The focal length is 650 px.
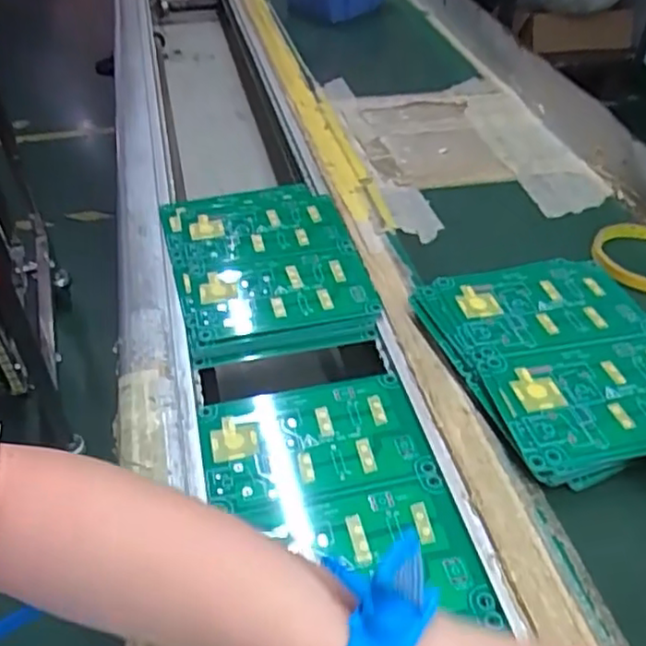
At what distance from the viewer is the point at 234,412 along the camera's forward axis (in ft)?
1.39

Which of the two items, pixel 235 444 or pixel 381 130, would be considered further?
pixel 381 130

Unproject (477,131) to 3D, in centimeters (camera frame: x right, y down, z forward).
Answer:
(17.0, -21.1, 71.4)

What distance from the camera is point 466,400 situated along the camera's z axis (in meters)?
0.41

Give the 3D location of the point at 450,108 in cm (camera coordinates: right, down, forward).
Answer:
(14.8, -24.8, 74.9)

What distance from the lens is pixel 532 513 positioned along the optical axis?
0.36 m

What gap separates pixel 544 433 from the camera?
1.221 ft

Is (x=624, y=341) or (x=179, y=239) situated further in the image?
(x=179, y=239)

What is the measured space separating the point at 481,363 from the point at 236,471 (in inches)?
6.62

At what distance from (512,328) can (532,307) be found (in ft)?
0.11

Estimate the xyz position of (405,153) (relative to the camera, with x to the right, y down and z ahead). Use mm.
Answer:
(85, -175, 672)

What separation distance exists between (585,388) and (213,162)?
816 millimetres

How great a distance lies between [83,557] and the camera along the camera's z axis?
0.27 m

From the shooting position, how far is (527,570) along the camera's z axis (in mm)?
334

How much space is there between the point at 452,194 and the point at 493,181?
0.155ft

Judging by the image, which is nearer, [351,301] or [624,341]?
[624,341]

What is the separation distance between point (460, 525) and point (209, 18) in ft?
4.28

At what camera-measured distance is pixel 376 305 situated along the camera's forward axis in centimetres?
48.5

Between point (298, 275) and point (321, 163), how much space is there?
0.19 m

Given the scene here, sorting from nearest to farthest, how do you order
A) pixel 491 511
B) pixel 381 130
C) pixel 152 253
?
pixel 491 511 < pixel 152 253 < pixel 381 130

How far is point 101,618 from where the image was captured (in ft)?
0.93

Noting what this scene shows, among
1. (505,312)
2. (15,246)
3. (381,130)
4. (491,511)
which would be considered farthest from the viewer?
(15,246)

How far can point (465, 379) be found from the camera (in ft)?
1.37
